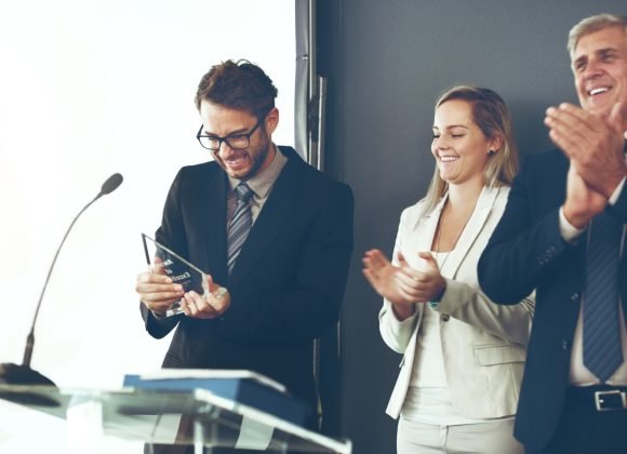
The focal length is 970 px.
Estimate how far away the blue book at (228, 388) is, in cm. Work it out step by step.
Edge pixels: (124, 375), (308, 416)
Real size ≈ 35.1 cm
Size in pixels = √((308 - 124)² + (416 - 375)²) = 189 px
Distance = focal length · real size / size in pixels = 970 · 35.1 / 189 = 180.1 cm
